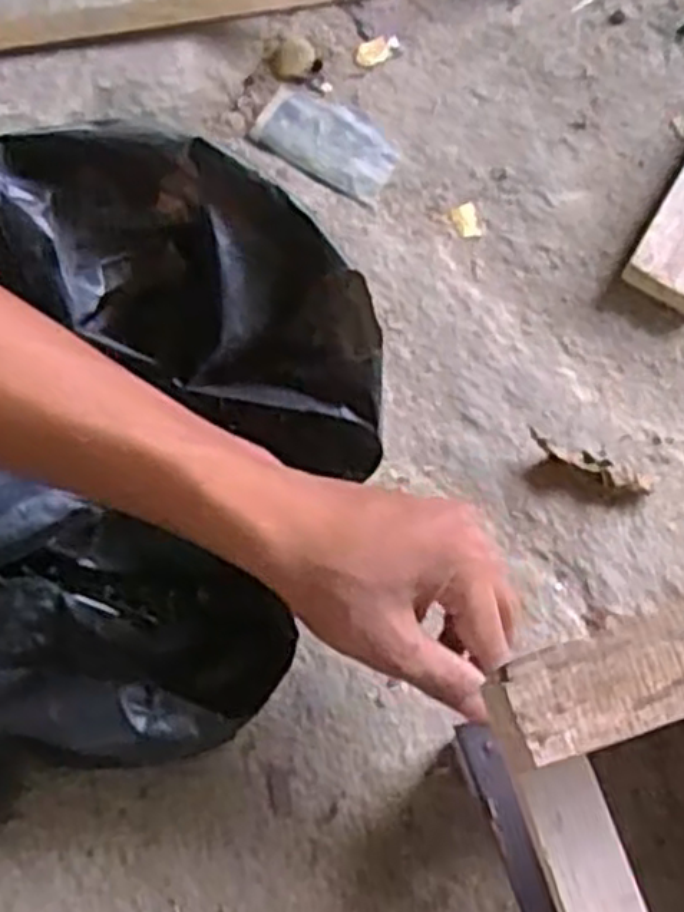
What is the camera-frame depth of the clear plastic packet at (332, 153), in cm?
61.7
